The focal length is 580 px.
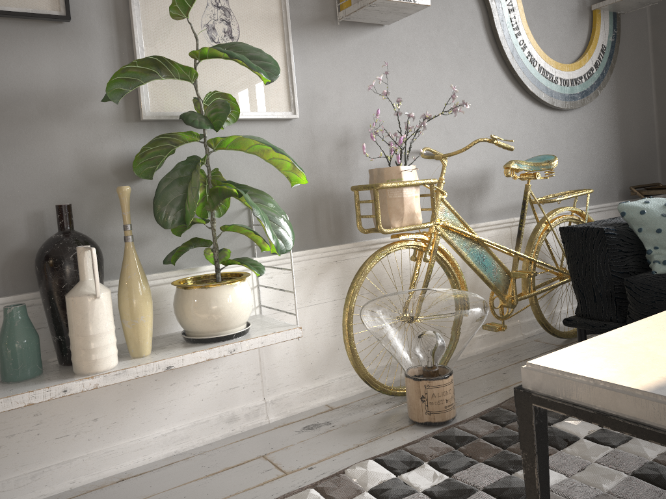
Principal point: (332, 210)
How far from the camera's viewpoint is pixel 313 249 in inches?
85.7

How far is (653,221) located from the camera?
2.16 m

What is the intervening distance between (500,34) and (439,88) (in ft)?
1.56

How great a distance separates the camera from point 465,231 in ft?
7.74

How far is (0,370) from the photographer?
150 centimetres

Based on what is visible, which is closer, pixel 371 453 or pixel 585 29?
pixel 371 453

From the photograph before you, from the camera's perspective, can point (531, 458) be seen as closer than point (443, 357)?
Yes

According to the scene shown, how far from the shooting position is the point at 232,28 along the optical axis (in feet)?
6.63

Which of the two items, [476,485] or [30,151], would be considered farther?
[30,151]

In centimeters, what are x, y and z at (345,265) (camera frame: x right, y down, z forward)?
(5, 22, 229)

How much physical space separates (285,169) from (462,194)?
1.13 metres

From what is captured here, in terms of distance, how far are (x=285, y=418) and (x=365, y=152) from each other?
1.02m

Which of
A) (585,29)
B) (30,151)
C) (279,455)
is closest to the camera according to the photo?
(30,151)

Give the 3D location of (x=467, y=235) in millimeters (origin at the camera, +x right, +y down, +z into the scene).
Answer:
(558, 105, 2392)

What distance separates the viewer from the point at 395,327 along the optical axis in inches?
70.3

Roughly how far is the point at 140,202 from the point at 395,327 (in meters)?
0.91

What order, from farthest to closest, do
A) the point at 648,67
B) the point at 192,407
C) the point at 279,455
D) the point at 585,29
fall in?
the point at 648,67, the point at 585,29, the point at 192,407, the point at 279,455

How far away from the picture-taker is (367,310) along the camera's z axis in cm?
191

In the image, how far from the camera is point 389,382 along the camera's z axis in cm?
237

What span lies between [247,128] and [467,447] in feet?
4.17

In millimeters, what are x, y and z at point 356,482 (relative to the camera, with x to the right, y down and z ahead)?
(65, 744, 1571)

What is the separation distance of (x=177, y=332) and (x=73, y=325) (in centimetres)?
45

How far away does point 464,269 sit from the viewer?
265 centimetres
